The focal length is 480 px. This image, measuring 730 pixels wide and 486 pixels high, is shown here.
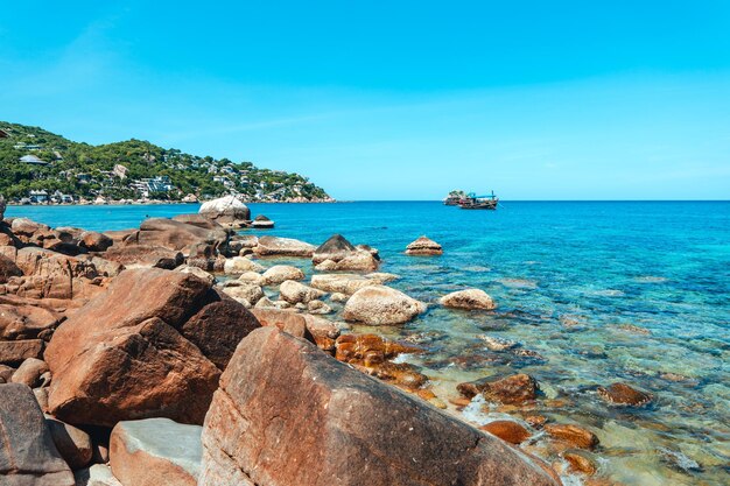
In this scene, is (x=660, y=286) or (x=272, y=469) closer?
(x=272, y=469)

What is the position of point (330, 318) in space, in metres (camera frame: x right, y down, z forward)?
(-1.28, 2.82, 17.83)

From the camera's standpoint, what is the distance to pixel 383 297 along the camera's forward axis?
687 inches

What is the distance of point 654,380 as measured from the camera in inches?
486

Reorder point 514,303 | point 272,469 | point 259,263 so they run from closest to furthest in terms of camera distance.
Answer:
point 272,469, point 514,303, point 259,263

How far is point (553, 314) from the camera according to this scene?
19.2 metres

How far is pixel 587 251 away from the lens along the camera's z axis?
44.0 meters

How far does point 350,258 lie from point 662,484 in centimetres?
2396

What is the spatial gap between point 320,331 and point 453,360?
4.11 m

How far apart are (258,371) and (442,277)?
923 inches

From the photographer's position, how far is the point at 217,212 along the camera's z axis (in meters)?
66.3

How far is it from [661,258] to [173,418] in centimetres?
4197

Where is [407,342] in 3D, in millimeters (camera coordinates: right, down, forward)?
(1337, 3113, 15031)

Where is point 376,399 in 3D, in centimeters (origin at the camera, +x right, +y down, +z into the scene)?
(10, 146, 446)

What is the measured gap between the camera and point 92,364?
275 inches

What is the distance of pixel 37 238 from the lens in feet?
86.5

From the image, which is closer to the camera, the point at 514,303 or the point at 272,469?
the point at 272,469

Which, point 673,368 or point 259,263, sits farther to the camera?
point 259,263

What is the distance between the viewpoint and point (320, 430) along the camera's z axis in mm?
4391

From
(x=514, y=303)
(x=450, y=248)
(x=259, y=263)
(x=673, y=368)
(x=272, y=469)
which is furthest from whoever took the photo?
(x=450, y=248)

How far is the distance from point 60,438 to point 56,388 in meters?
0.99

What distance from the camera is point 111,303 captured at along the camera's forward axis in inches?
337

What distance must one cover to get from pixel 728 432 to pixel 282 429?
31.9 feet
